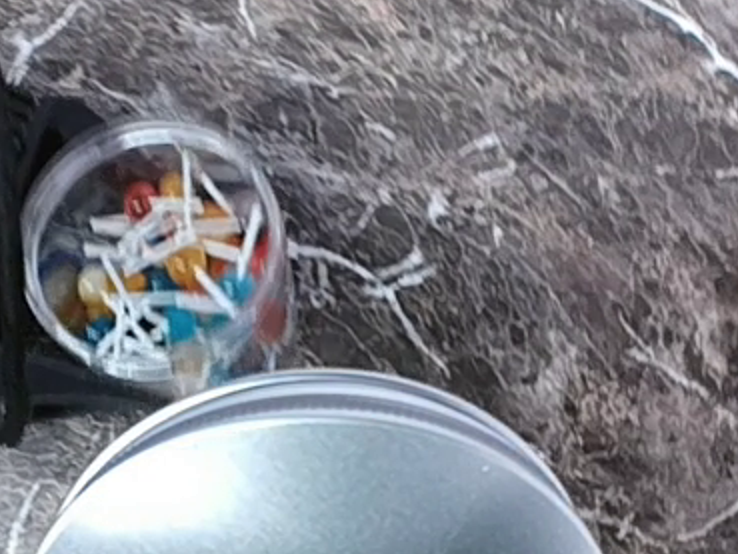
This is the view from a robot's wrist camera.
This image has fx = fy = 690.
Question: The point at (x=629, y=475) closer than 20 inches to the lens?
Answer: Yes.

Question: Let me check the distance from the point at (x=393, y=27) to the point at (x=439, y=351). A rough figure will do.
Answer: 7 inches.

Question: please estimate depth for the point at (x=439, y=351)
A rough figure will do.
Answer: 12 inches.

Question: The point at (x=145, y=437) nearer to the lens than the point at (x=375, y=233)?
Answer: Yes.

